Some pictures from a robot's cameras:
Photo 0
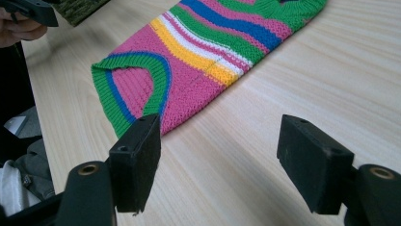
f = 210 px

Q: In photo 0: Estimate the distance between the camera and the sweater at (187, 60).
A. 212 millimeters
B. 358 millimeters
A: A
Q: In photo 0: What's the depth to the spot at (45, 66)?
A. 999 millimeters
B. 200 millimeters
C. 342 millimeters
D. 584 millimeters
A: C
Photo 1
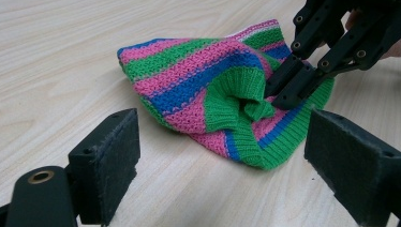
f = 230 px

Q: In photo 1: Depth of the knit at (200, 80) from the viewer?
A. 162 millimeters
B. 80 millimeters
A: A
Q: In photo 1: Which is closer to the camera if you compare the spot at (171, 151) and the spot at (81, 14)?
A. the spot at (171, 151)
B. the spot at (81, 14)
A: A
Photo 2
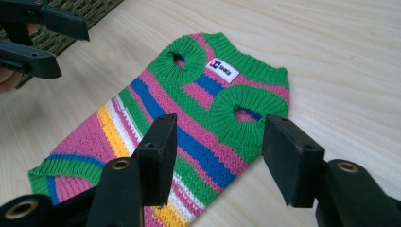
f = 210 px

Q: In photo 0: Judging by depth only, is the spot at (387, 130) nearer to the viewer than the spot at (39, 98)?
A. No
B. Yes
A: B
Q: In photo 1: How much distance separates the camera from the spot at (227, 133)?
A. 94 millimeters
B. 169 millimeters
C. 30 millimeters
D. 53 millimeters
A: B
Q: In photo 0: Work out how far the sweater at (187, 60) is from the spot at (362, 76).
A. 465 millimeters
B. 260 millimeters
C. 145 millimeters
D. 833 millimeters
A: C
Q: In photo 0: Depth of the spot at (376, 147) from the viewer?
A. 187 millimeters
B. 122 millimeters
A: B
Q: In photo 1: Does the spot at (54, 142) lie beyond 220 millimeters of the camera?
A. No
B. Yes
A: A
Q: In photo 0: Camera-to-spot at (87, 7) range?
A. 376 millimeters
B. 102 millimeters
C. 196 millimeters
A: A
